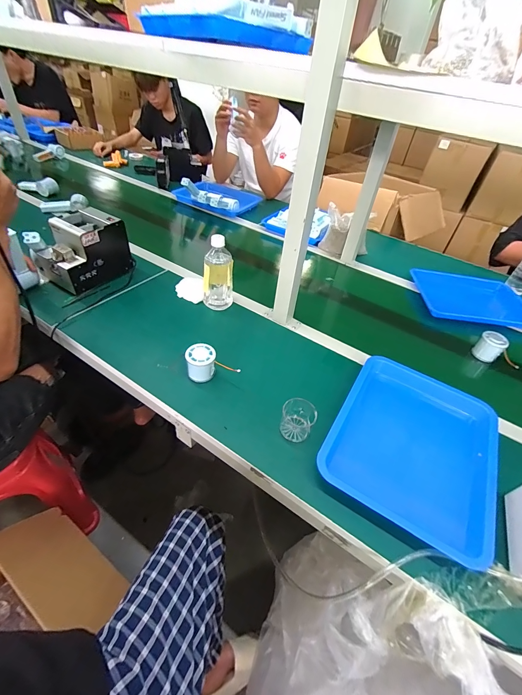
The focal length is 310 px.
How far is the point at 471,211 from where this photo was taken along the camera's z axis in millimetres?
2244

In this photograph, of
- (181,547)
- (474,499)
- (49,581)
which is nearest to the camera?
(474,499)

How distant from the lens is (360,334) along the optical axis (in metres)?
1.217

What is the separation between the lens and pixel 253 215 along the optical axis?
53.86 inches

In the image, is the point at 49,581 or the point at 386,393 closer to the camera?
the point at 386,393

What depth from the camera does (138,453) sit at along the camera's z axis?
3.772 ft

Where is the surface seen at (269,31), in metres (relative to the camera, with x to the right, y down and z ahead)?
(0.016, -0.614, 0.602)

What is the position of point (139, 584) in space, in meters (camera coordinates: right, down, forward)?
(-0.221, 0.431, 0.564)

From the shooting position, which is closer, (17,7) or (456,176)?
(17,7)

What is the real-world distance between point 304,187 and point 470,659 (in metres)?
0.722

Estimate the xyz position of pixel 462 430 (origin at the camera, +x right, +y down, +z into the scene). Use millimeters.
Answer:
(387, 160, 597)

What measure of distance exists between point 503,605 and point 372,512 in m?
0.181

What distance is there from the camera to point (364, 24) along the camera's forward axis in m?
0.541

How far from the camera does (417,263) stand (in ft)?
4.548

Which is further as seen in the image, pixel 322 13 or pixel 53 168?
pixel 53 168

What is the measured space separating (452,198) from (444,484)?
2440 mm

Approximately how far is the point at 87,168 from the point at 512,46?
1.955 m

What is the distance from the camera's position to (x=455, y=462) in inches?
21.80

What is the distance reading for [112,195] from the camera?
207.3 centimetres

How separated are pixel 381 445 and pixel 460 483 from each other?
13.4cm

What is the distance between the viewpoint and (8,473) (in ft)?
2.464

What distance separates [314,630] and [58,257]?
90.7 centimetres

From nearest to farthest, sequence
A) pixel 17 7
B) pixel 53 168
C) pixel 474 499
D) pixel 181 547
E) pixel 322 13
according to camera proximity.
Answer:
pixel 322 13 < pixel 474 499 < pixel 181 547 < pixel 17 7 < pixel 53 168
